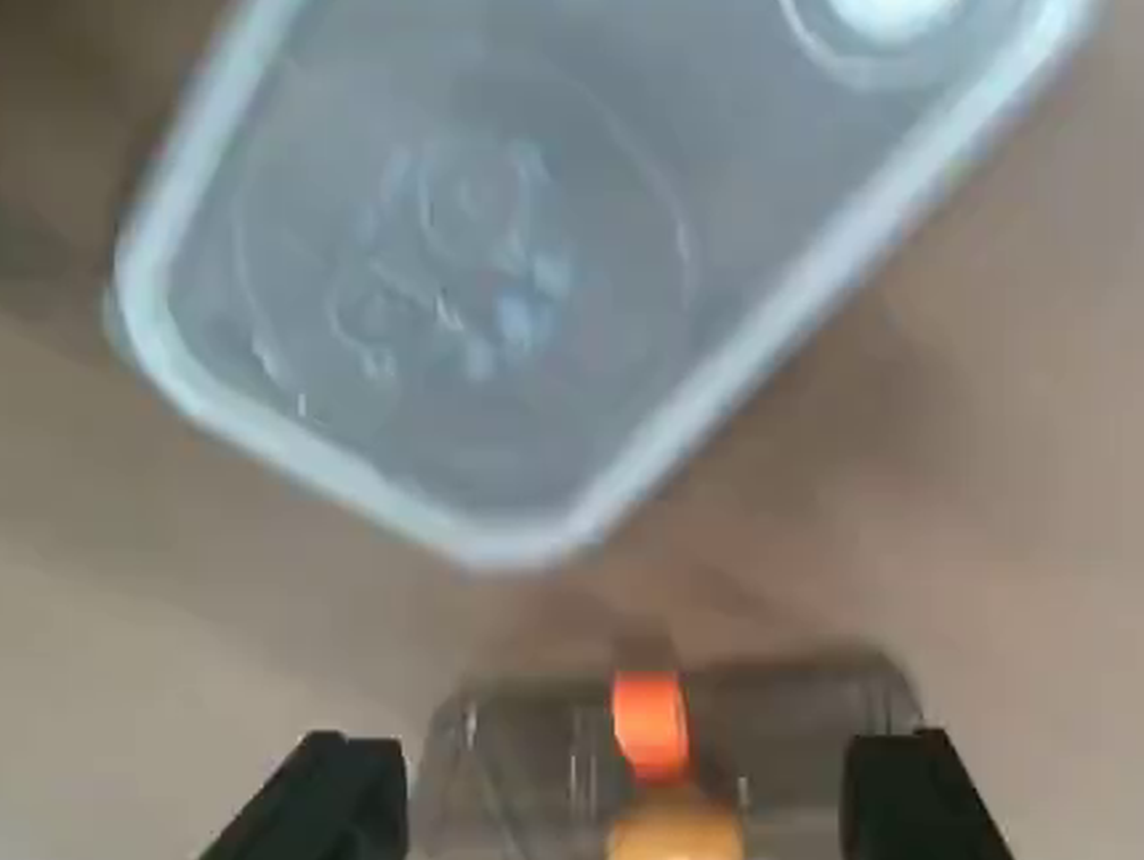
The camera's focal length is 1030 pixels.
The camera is 19 cm above the table.
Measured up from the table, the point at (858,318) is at 0 cm.
